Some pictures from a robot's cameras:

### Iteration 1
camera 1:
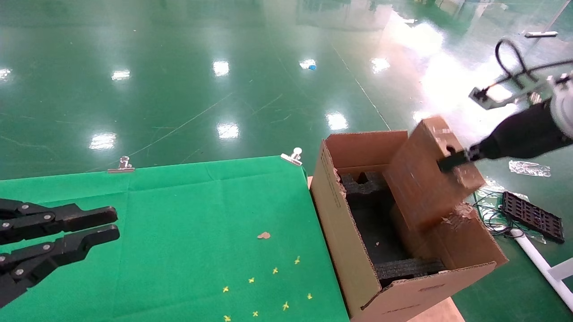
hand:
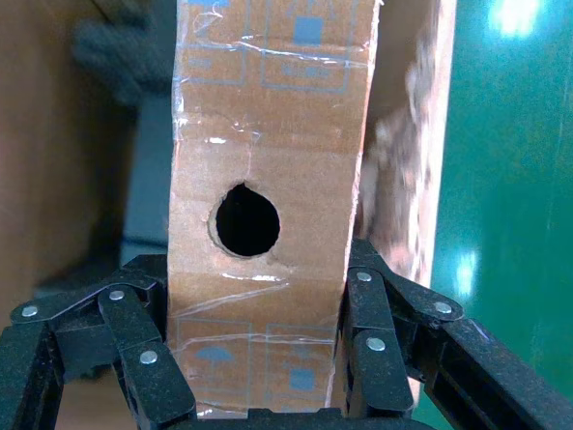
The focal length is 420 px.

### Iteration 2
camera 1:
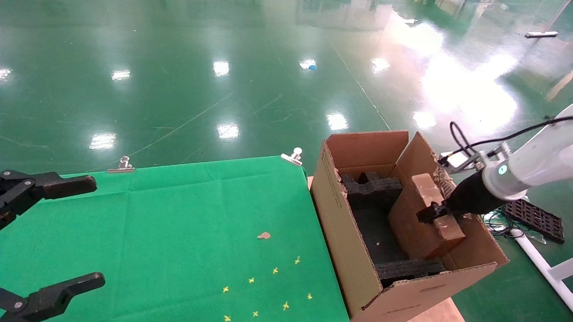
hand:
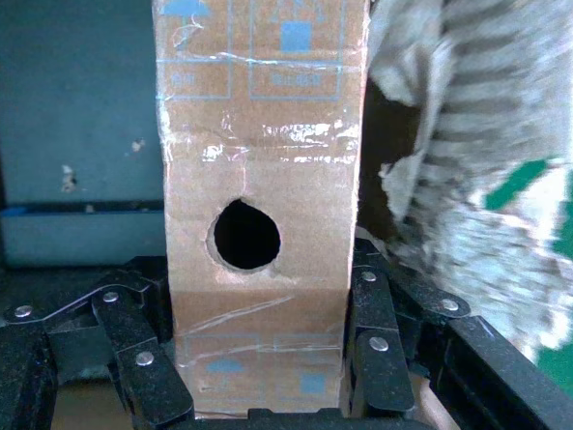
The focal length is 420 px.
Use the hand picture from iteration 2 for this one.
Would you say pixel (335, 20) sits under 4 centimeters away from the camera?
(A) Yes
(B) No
B
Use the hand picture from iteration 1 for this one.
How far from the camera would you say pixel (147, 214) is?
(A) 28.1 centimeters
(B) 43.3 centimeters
B
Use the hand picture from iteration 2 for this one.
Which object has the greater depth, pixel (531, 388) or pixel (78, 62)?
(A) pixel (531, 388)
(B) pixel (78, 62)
B
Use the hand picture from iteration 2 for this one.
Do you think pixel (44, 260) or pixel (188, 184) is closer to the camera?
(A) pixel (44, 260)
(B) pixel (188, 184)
B
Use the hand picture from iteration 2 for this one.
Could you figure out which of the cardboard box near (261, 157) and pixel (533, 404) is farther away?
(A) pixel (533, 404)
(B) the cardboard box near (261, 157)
B
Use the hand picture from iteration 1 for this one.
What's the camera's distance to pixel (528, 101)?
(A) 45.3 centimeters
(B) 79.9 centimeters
A
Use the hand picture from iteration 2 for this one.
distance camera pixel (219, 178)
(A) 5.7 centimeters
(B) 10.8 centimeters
B
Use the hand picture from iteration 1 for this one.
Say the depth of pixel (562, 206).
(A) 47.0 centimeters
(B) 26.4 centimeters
A
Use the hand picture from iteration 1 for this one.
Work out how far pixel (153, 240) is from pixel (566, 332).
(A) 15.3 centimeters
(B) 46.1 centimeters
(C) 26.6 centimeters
B
